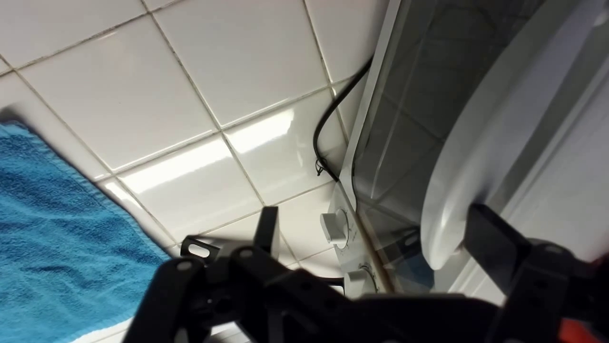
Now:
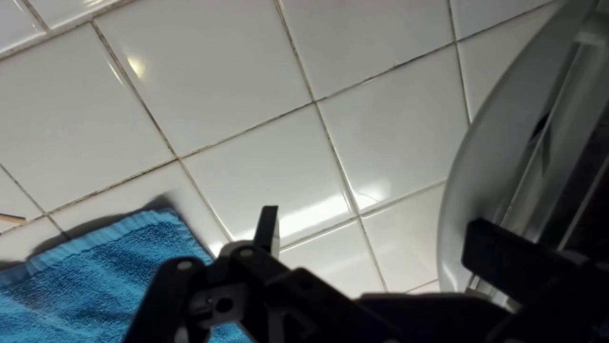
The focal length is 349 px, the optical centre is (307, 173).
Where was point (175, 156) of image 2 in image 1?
[10, 67]
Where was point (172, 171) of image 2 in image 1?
[11, 83]
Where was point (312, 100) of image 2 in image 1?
[146, 10]
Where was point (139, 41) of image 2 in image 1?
out of view
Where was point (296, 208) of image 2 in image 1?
[155, 123]
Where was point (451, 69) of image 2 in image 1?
out of view
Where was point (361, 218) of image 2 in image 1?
[224, 134]
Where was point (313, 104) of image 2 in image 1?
[149, 15]
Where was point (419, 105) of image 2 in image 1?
[262, 20]
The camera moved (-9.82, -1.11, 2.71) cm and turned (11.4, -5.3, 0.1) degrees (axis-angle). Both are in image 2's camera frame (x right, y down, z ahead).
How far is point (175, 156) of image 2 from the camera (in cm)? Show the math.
In image 1: (10, 67)
Lens distortion: small
Without the rotation = (10, 67) rotated by (-11.4, 5.3, -0.1) degrees = (71, 144)
Shift in x = 71 − 175 = -104 px
Pixels from centre = 71 − 307 = -236 px
Depth = (focal length × move right − pixels from centre × move ahead) ÷ shift = (349 × (-9.82) − (-236) × 2.71) ÷ (-104) = (-3427.18 − (-639.56)) ÷ (-104) = -2787.62 ÷ (-104) = 26.8 cm
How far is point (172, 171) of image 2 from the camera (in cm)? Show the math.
In image 1: (11, 83)
Lens distortion: small
Without the rotation = (11, 83) rotated by (-11.4, 5.3, -0.1) degrees = (70, 158)
Shift in x = 70 − 172 = -102 px
Pixels from centre = 70 − 307 = -237 px
Depth = (focal length × move right − pixels from centre × move ahead) ÷ shift = (349 × (-9.82) − (-237) × 2.71) ÷ (-102) = (-3427.18 − (-642.27)) ÷ (-102) = -2784.91 ÷ (-102) = 27.3 cm
